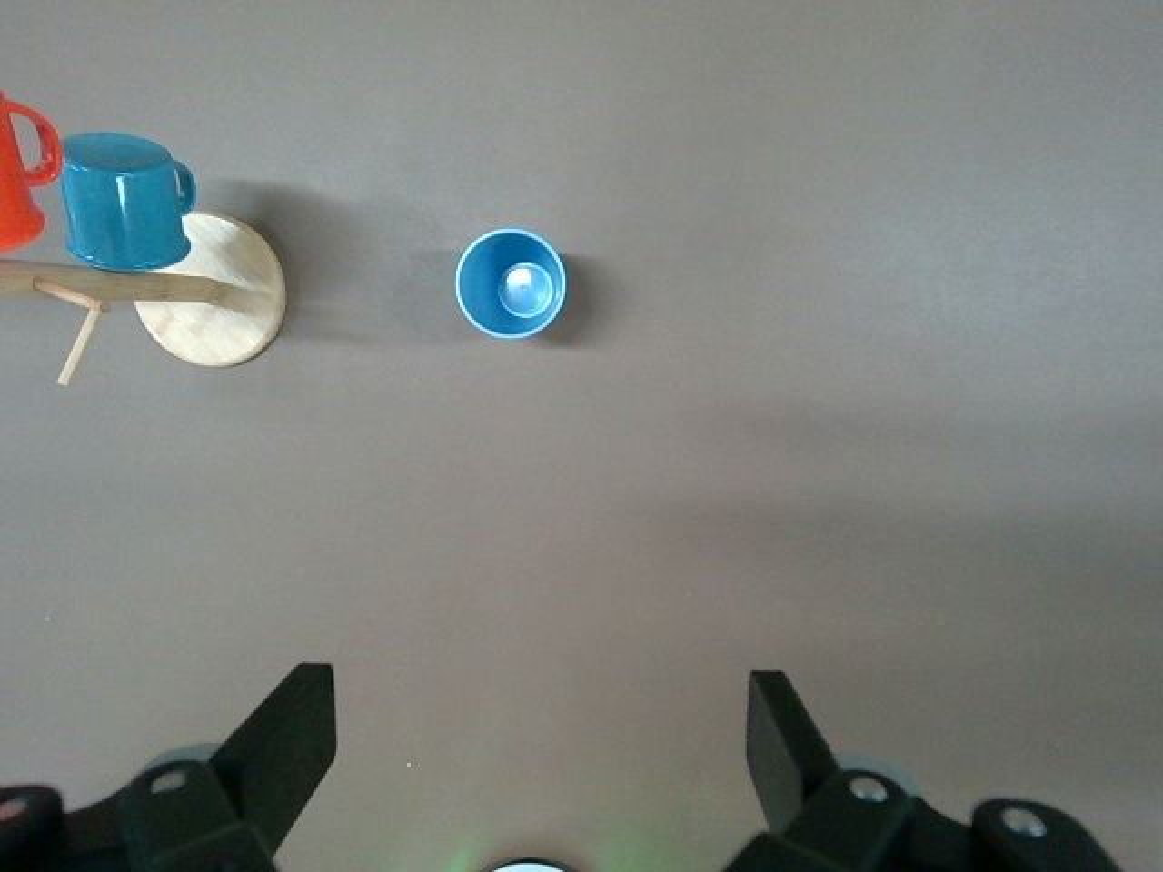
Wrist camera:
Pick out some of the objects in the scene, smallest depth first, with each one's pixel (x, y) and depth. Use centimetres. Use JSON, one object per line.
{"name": "blue cup", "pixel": [126, 197], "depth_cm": 45.2}
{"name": "blue cup", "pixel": [511, 284], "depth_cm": 60.0}
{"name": "wooden mug rack", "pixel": [224, 304], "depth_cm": 60.3}

